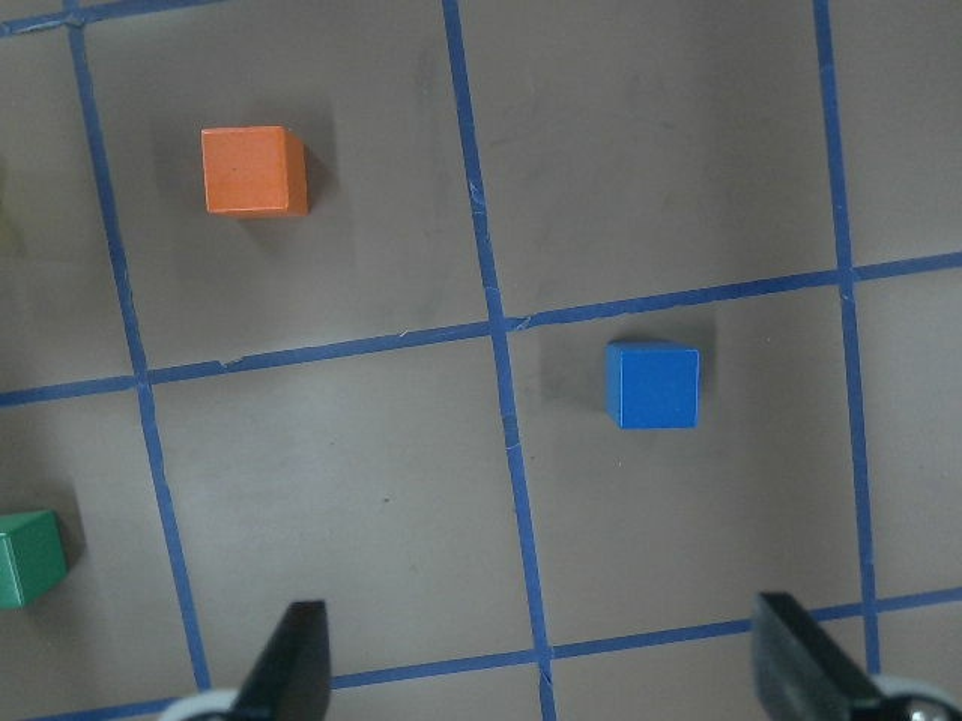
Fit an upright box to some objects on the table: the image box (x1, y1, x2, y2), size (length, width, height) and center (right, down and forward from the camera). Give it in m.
orange cube: [201, 126, 308, 218], [0.053, 0.050, 0.048], [-0.136, -0.113, 0.435] m

